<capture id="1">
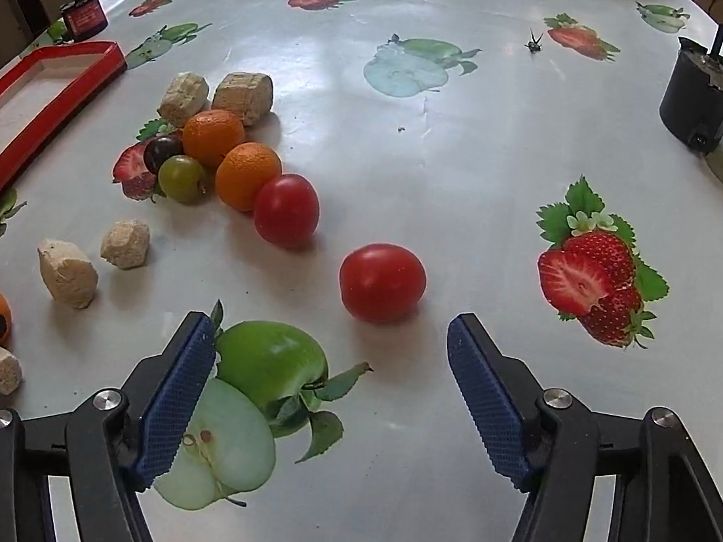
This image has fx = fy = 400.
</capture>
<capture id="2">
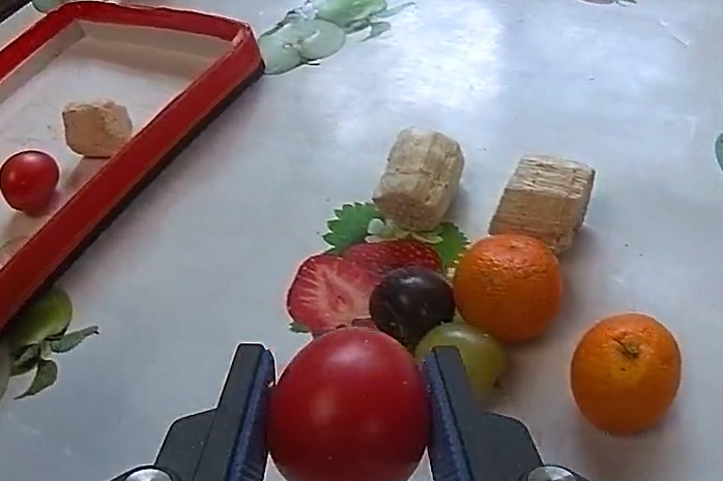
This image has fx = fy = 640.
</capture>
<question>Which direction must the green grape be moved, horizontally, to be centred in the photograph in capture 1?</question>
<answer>right</answer>
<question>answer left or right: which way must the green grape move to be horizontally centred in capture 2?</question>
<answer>left</answer>
